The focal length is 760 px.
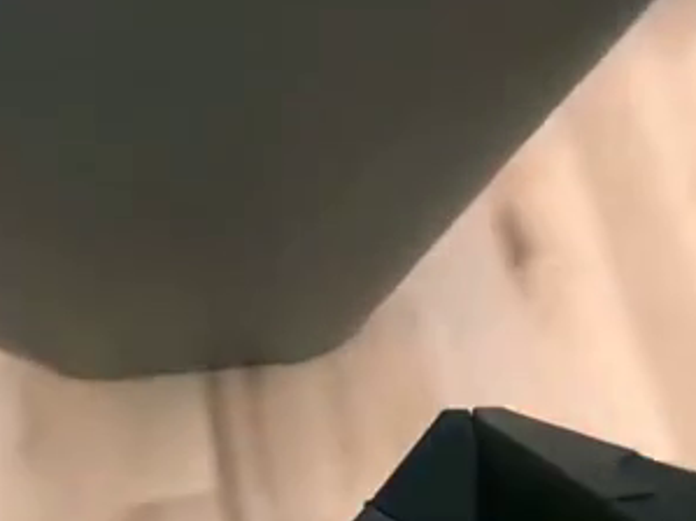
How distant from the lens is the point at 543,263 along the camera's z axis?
0.323 m

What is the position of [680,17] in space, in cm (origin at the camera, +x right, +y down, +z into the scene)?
(17.5, -12.7, 38.9)

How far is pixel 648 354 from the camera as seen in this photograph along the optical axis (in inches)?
12.14

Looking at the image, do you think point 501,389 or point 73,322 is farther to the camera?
point 501,389

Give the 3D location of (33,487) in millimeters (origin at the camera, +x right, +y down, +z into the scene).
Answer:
(-111, 81, 269)

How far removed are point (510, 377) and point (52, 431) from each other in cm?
17.6

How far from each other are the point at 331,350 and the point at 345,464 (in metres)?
0.044

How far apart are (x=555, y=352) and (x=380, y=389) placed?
0.075m

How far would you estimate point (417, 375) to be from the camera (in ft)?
0.974

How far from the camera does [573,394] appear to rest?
0.298 metres

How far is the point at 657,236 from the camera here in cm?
33.3

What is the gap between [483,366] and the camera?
30.1cm

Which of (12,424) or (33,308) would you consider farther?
(12,424)

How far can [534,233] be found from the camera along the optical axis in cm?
32.8

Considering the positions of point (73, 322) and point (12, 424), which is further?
point (12, 424)

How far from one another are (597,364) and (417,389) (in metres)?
0.077

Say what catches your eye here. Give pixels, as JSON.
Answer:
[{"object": "bin", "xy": [164, 117]}]

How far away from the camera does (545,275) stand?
32.1 centimetres
